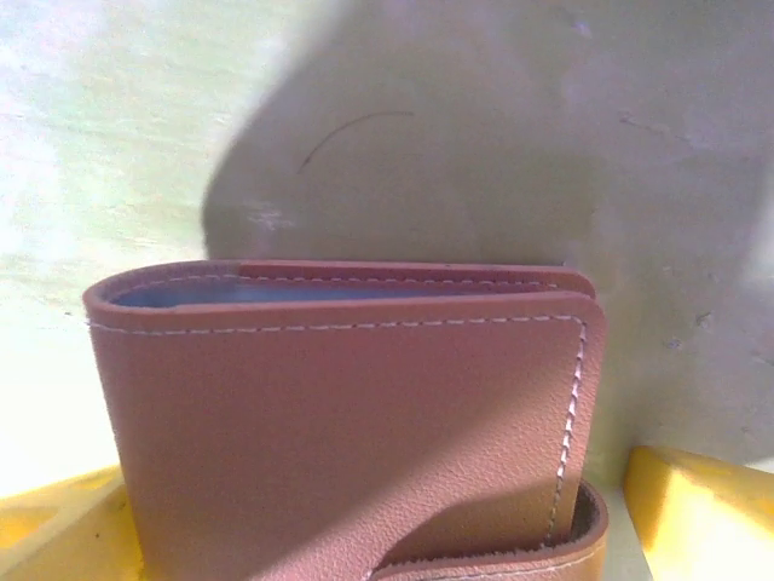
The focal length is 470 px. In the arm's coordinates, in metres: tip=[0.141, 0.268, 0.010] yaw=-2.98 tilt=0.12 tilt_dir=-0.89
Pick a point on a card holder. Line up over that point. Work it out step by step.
Card holder: pixel (350, 413)
Spot straight below the gripper: (399, 475)
Offset right in the image ~ -0.006 m
Offset up in the image ~ 0.028 m
Image right, in the arm's axes = (cos(yaw), sin(yaw)) = (cos(-2.98), sin(-2.98)) = (-0.987, -0.161)
Image up, in the arm's axes = (-sin(yaw), cos(yaw)) = (0.161, -0.987)
Move = offset right * image right + offset up * image up = -0.006 * (-0.987, -0.161) + 0.028 * (0.161, -0.987) = (0.010, -0.027) m
Goal = tip + move = (0.141, 0.268) + (0.010, -0.027) = (0.151, 0.241) m
Length of the move = sqrt(0.010**2 + (-0.027)**2) = 0.029 m
Already lined up (within 0.02 m)? 0.029 >= 0.02, so no
